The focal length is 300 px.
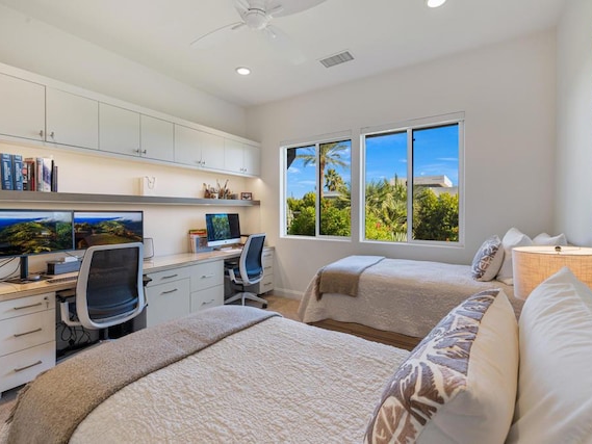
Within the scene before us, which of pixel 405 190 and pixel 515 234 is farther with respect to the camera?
pixel 405 190

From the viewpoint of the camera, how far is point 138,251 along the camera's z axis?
254 centimetres

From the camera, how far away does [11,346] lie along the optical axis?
2053 mm

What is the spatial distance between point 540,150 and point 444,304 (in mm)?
1863

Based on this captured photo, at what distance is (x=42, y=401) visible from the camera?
3.48ft

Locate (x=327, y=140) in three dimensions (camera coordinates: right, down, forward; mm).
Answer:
(438, -1127, 4122)

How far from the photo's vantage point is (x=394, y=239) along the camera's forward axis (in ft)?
12.2

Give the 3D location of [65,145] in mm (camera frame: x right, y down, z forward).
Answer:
(-1970, -656, 2551)

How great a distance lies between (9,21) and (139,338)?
2.92 m

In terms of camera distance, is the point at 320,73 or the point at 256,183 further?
the point at 256,183

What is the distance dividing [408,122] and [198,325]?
3.17m

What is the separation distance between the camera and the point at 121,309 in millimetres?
2457

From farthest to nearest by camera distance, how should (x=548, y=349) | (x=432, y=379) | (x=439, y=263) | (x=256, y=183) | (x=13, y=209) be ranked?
(x=256, y=183) → (x=439, y=263) → (x=13, y=209) → (x=548, y=349) → (x=432, y=379)

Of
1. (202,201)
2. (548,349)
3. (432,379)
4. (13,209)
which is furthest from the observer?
(202,201)

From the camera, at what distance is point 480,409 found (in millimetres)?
547

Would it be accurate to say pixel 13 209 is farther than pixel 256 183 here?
No

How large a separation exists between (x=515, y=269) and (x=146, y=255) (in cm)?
337

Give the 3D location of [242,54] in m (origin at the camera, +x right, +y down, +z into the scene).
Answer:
(-0.56, -1.77, 3.14)

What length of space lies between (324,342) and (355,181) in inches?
110

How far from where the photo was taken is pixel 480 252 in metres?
2.50

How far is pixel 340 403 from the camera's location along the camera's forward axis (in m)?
0.98

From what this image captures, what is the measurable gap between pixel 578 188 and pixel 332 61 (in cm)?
255

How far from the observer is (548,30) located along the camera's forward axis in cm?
276
